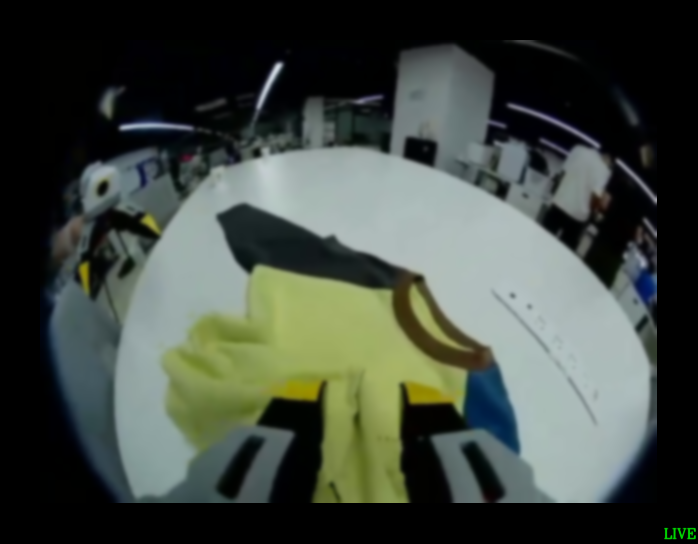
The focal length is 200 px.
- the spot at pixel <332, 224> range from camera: 0.345 metres
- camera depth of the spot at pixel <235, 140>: 3.315 metres
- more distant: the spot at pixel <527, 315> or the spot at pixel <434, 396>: the spot at pixel <527, 315>
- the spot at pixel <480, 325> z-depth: 0.201 metres
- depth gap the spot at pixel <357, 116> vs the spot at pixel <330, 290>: 3.304 metres
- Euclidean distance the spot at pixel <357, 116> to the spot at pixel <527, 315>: 5.200 metres
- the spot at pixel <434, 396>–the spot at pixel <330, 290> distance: 0.160 metres
